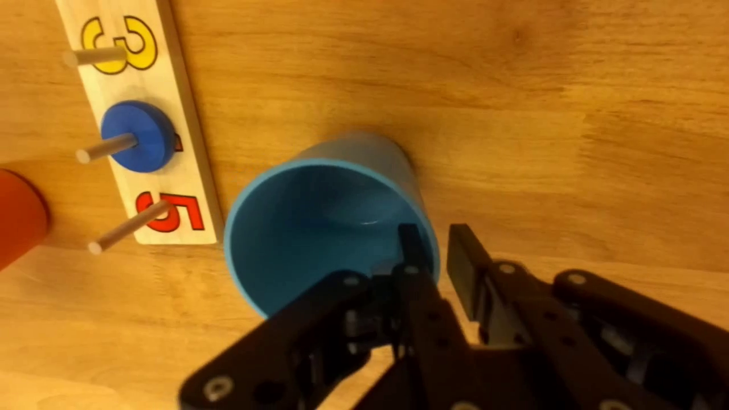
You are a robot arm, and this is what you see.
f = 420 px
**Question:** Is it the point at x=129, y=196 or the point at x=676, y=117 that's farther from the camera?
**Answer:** The point at x=129, y=196

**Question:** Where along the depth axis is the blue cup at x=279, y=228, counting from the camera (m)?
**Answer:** Approximately 0.194 m

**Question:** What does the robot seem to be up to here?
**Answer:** Gripping a cup by its rim

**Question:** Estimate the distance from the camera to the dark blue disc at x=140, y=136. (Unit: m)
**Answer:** Approximately 0.216 m

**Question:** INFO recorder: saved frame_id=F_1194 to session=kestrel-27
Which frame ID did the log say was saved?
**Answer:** The log says the saved frame ID was F_1194.

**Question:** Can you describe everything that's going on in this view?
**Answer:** A black gripper reaches in from the bottom, with one finger inside a blue cup and the other just outside it. To the left is a wooden board with pegs and colored numbers, one peg holding a blue disc, and a red-orange object sits at the left edge. Everything rests on a warm-toned wooden surface.

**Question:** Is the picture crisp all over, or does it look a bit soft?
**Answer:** A bit soft overall

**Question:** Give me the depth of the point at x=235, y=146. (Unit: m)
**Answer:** Approximately 0.229 m

